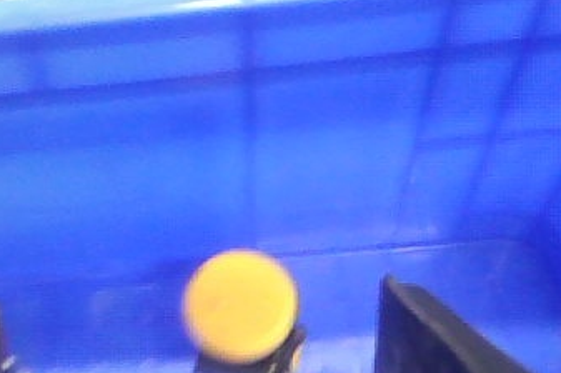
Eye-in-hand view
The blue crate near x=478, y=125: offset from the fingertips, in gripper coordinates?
4.4 inches right, 1.3 inches down, 7.3 inches forward.
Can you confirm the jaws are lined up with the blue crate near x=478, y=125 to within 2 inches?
No.
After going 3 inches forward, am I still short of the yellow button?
Yes.
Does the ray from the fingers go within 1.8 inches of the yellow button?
No.
